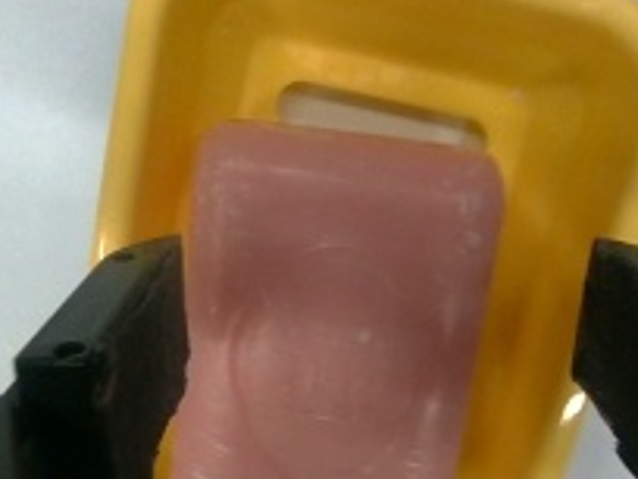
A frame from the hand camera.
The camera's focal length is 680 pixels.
**Question:** Please determine whether point column 620, row 349 is closer to the camera than point column 345, row 414. Return a boolean.
**Answer:** true

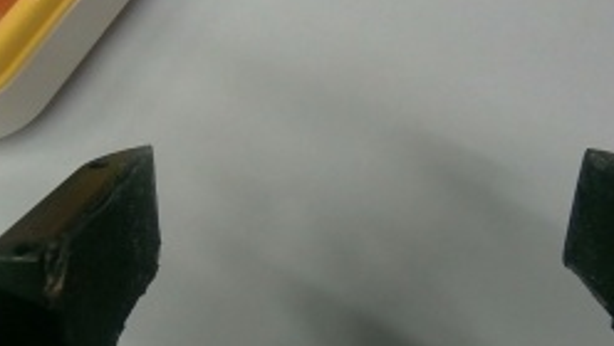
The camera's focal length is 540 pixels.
**Question:** Please determine whether point column 573, row 253 is closer to the camera than point column 127, row 53. Return a boolean.
**Answer:** true

